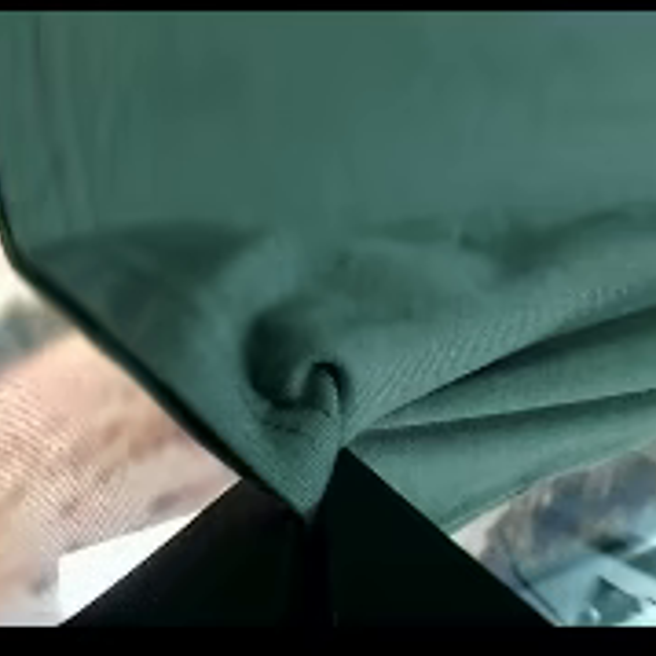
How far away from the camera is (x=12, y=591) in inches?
9.63

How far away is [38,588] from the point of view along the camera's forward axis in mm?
248

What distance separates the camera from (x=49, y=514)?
24.0 centimetres

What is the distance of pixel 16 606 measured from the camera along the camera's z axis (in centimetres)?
24.7

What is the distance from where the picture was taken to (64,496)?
24.0cm

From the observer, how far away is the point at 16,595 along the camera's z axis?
9.68 inches
